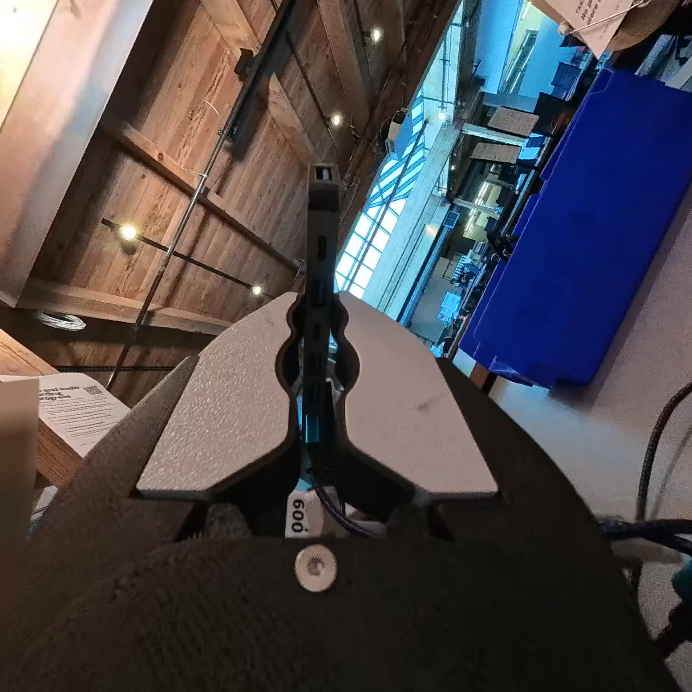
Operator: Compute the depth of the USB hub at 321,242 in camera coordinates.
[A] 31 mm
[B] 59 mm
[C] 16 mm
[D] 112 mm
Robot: D
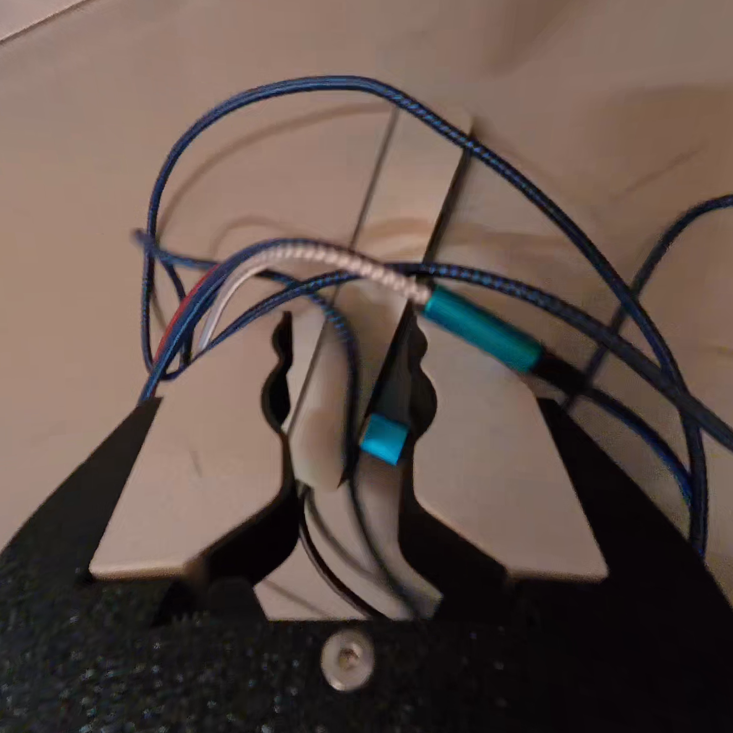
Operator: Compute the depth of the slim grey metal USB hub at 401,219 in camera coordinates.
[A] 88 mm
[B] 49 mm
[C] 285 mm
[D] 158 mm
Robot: D
